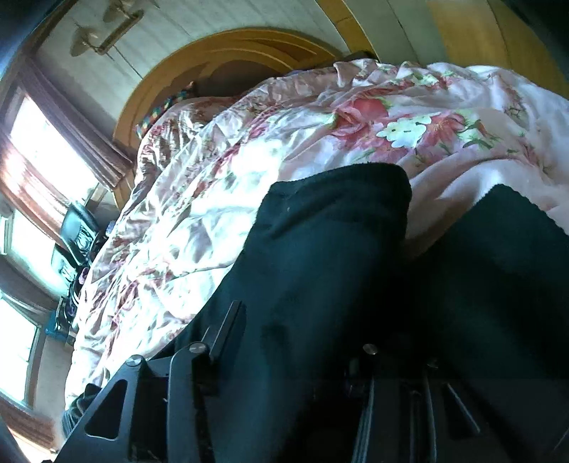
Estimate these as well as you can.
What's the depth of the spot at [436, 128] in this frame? 107 mm
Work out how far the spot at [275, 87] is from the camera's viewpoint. 457 mm
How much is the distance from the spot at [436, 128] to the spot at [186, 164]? 567 mm
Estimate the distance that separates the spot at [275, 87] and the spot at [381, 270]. 571 mm
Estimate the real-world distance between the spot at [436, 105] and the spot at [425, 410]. 281 mm
